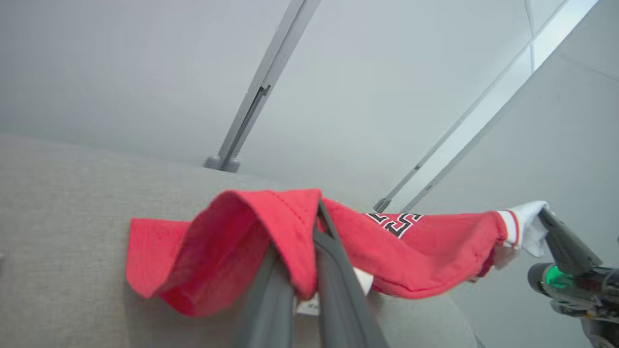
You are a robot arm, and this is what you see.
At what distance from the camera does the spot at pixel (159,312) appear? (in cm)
about 20.9 cm
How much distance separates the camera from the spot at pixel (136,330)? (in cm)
about 18.9 cm
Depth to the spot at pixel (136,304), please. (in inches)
about 8.0 in
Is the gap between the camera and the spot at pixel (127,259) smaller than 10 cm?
nope
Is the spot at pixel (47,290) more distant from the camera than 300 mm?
nope
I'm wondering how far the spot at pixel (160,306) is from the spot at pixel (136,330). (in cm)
about 2.6 cm
